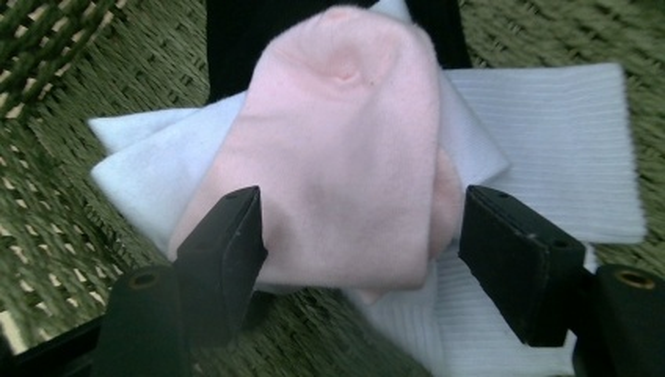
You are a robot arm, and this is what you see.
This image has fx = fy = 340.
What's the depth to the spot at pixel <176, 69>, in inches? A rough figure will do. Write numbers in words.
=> seven inches
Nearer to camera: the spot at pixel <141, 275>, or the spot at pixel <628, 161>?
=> the spot at pixel <141, 275>
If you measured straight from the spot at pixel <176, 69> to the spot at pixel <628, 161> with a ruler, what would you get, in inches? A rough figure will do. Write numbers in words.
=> eight inches
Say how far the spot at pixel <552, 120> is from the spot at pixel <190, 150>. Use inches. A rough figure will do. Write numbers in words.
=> six inches
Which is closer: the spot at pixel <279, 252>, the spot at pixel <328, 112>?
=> the spot at pixel <279, 252>
